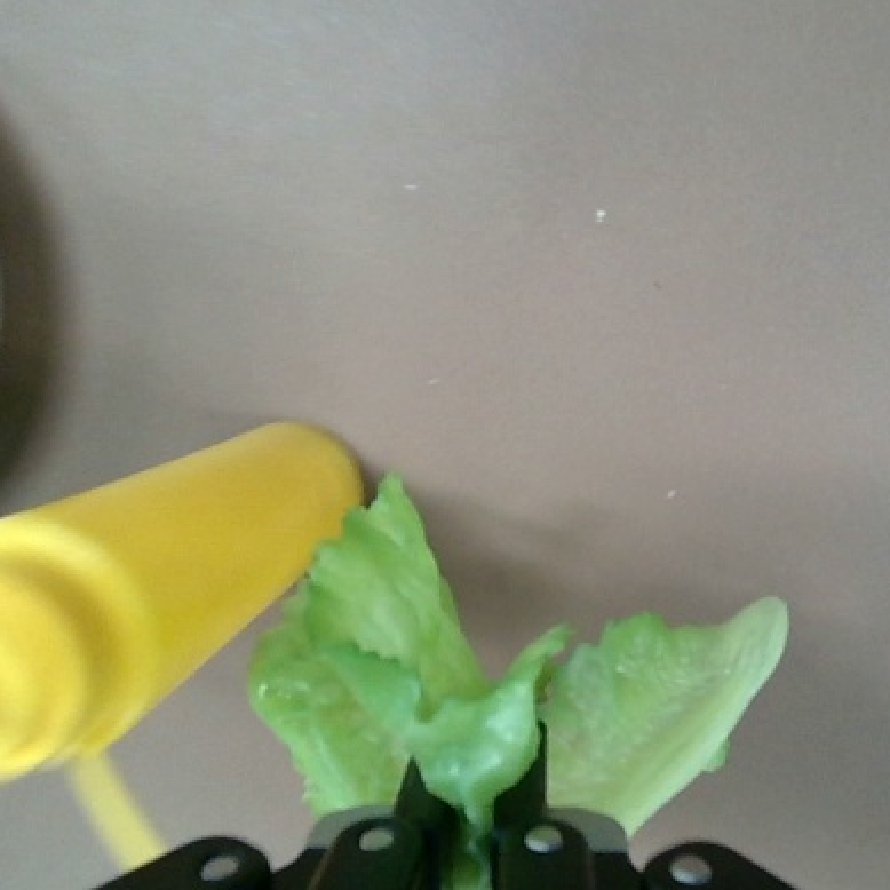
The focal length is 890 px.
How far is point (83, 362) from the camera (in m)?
0.29
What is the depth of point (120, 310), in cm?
28.3
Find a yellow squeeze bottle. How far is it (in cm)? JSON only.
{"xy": [49, 623], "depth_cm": 14.8}
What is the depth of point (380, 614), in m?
0.14
